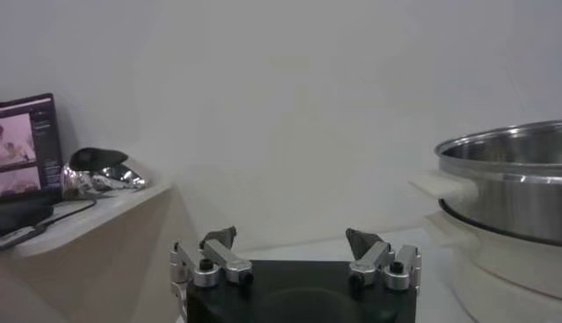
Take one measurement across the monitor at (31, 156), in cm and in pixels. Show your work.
Physical span ≈ 26.3 cm
Endpoints: (31, 97), (31, 197)
Apparent span = 197 − 97 = 100 px
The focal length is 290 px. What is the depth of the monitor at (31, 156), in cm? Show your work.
Distance = focal length × physical span ÷ apparent span = 290 × 26.3 ÷ 100 = 76.3 cm
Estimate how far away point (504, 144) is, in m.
0.450
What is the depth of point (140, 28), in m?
0.708
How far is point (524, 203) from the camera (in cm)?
27.1
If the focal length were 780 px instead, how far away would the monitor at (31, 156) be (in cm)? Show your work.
Distance = focal length × physical span ÷ apparent span = 780 × 26.3 ÷ 100 = 205.1 cm
